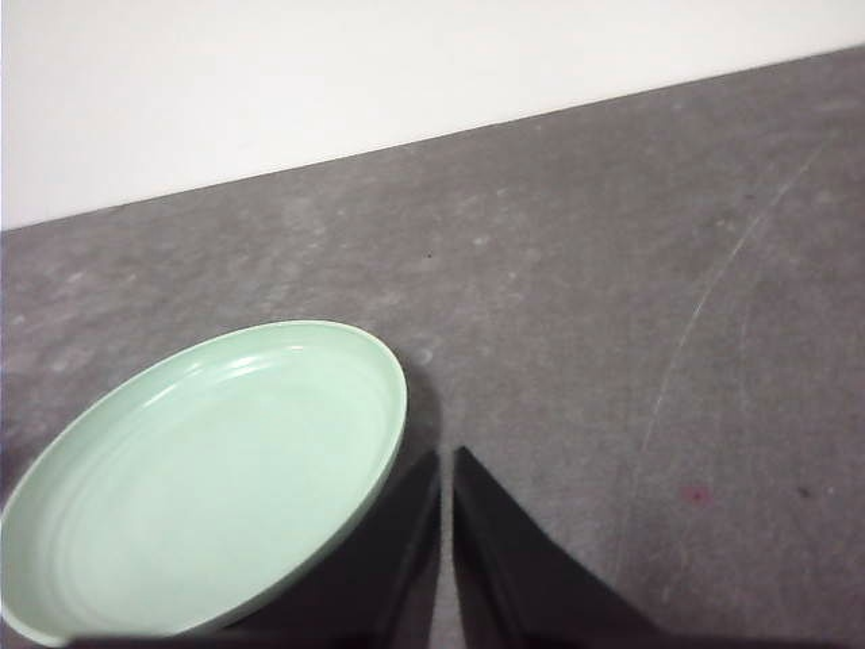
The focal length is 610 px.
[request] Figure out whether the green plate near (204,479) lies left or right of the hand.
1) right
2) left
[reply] 2
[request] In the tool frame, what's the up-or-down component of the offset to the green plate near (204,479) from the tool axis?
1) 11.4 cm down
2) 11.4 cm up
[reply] 1
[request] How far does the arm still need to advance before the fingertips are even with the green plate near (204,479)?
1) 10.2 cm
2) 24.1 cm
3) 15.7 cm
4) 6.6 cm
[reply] 3
